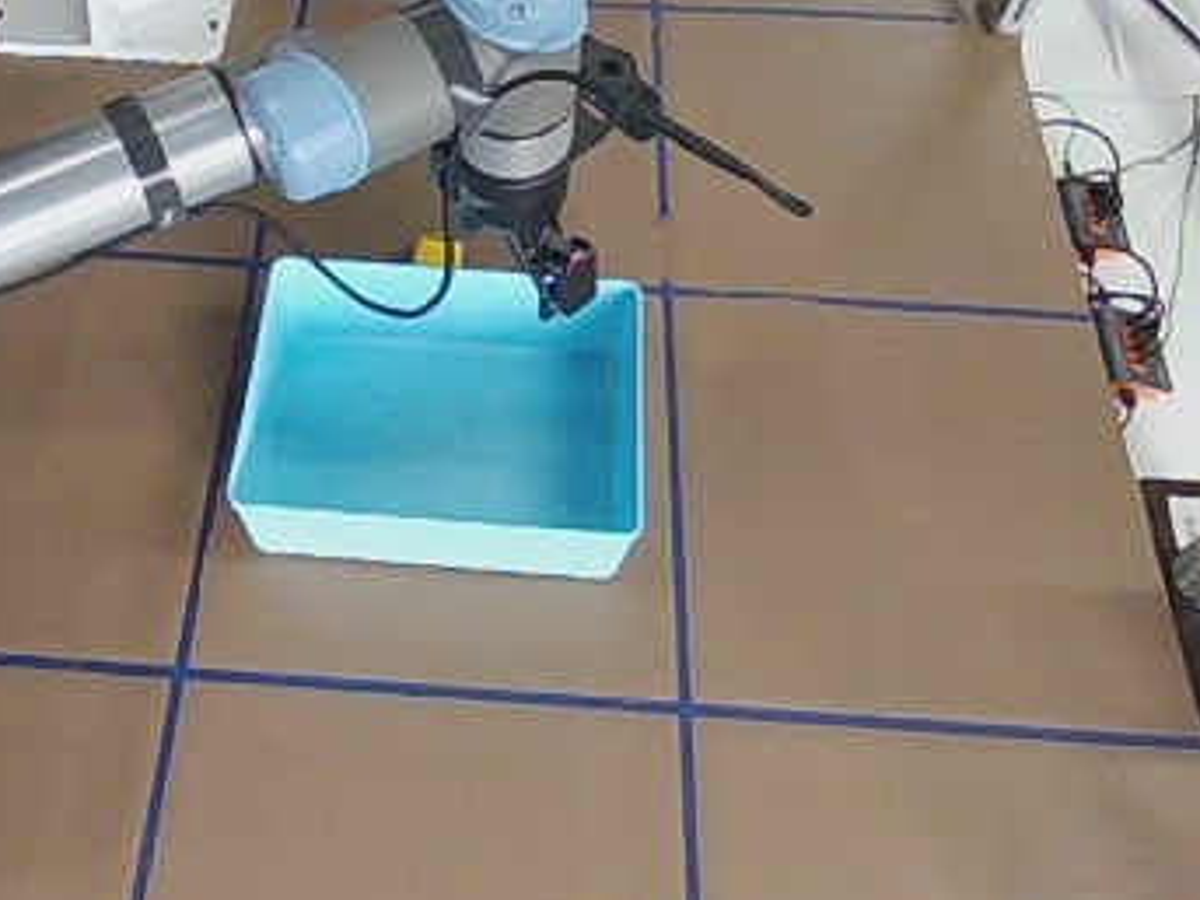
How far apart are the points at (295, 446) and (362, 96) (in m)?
0.526
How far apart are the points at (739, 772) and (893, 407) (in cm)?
37.0
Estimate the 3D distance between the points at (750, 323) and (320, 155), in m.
0.663
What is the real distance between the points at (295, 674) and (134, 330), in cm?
37.0
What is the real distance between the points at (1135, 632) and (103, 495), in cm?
85.9
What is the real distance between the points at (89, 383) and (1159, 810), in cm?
93.2
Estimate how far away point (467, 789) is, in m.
0.973
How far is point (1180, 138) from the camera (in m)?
1.487
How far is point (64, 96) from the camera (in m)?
1.386
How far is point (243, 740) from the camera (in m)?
0.993
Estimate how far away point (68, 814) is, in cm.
96.2
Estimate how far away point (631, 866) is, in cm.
94.0
